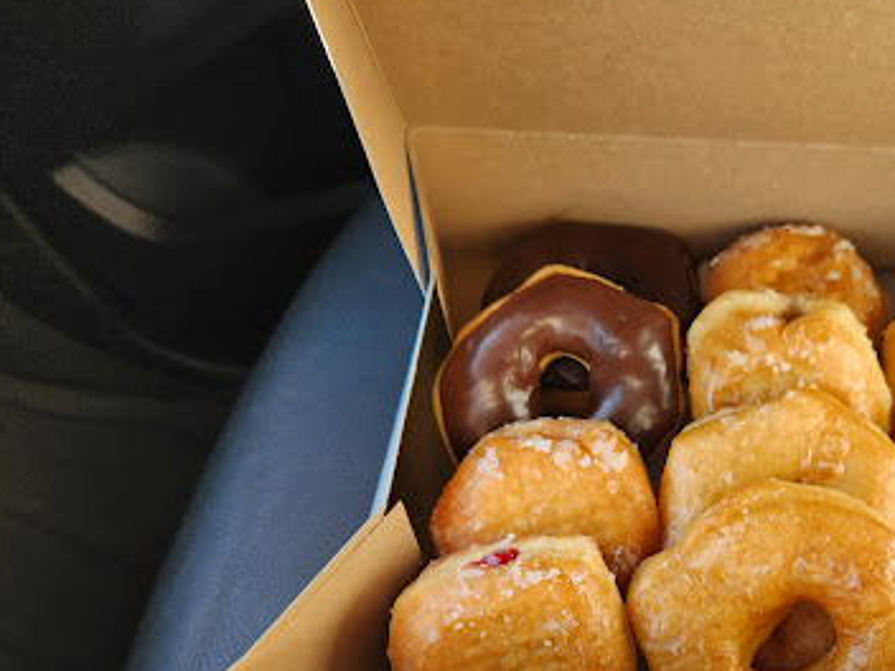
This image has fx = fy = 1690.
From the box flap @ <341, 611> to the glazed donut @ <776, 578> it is 13 cm.
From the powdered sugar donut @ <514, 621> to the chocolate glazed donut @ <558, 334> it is 11 cm.
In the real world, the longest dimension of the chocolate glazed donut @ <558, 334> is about 8 cm.
